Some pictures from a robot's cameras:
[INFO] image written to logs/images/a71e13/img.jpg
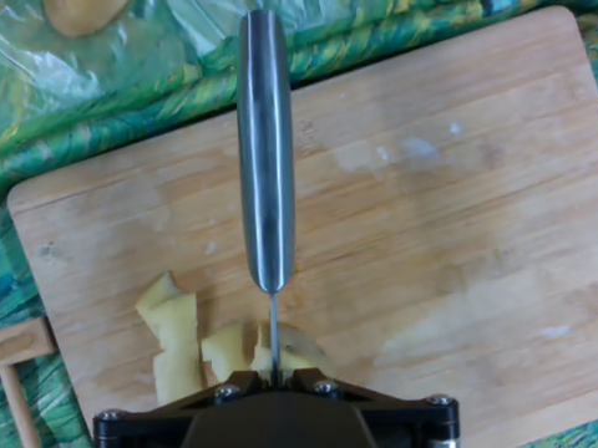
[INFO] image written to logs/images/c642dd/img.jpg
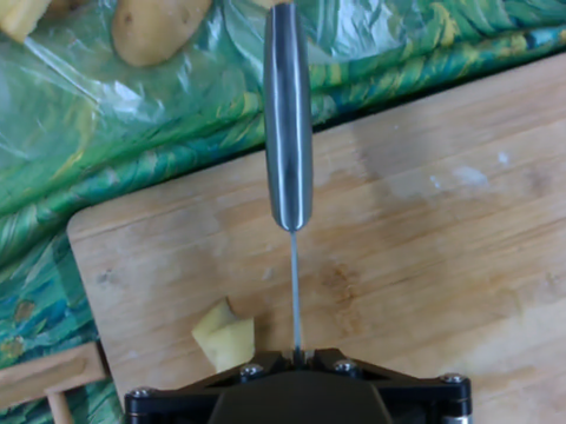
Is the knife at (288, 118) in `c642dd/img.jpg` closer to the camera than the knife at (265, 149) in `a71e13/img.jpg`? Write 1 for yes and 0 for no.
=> 0
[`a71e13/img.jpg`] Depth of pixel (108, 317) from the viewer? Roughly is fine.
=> 11 inches.
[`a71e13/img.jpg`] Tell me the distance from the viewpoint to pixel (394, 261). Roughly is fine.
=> 11 inches.
